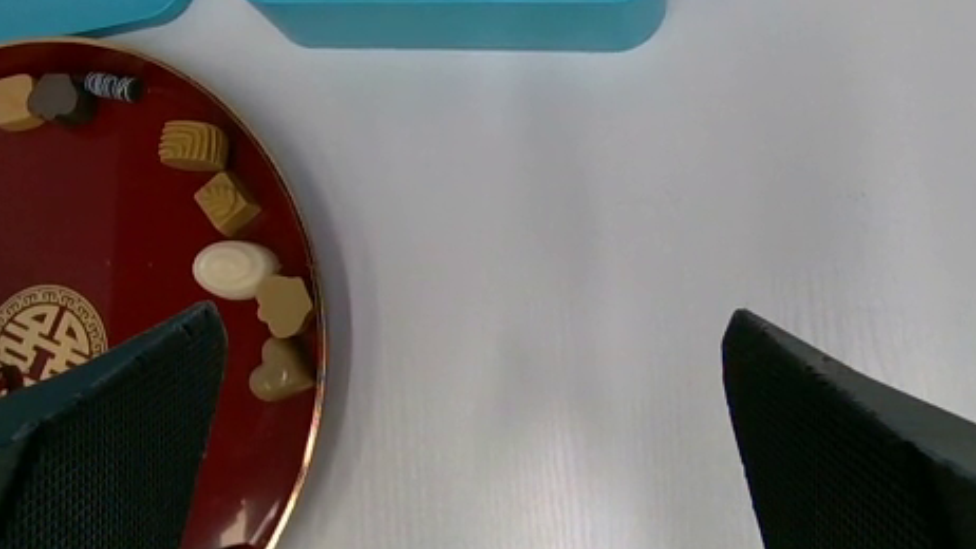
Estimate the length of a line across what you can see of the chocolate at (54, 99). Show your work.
Actual size ≈ 3.1 cm
Endpoints: (28, 99), (94, 99)
Size in pixels = 94 - 28 = 66 px
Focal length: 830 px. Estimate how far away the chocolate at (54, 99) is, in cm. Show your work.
Distance from the camera = focal length × actual size / size in pixels = 830 × 3.1 / 66 = 39.0 cm
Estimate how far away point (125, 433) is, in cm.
10.9
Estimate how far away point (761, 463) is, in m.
0.13
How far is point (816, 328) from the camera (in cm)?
33.2
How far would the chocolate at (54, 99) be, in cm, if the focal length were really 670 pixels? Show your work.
Distance from the camera = focal length × actual size / size in pixels = 670 × 3.1 / 66 = 31.5 cm
